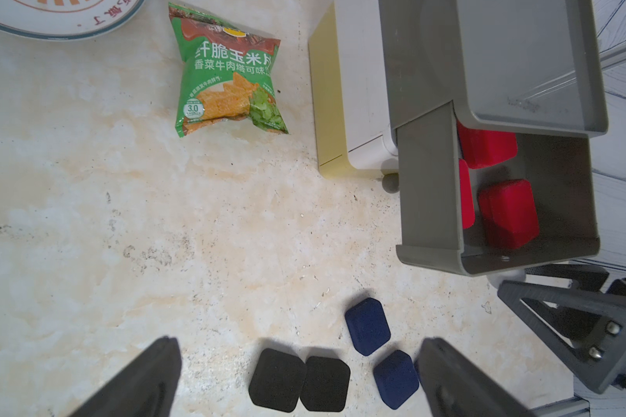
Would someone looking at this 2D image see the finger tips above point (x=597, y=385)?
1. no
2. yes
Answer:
2. yes
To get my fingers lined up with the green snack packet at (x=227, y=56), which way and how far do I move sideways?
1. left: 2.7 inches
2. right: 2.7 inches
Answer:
1. left: 2.7 inches
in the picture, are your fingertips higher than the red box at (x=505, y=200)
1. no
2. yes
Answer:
1. no
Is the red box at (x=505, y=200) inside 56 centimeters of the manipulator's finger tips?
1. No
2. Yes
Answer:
2. Yes
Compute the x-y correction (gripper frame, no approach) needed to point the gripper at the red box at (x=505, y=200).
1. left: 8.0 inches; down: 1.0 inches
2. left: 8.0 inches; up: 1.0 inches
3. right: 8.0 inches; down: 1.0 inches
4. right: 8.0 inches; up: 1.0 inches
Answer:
3. right: 8.0 inches; down: 1.0 inches
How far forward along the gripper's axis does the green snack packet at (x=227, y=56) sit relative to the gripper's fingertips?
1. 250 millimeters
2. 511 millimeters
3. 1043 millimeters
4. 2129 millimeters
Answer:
1. 250 millimeters
